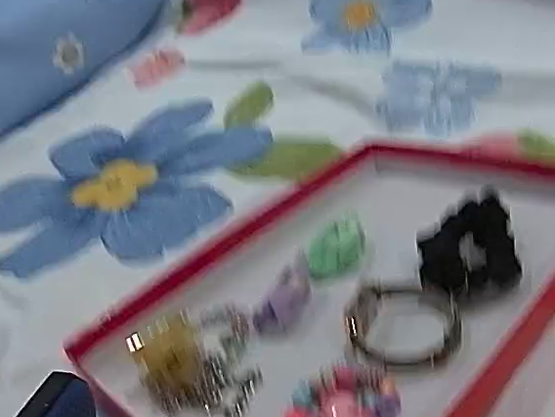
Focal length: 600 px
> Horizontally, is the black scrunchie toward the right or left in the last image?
right
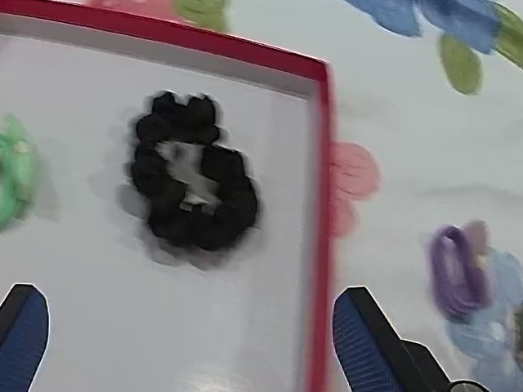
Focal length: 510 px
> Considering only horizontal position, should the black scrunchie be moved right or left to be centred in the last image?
right
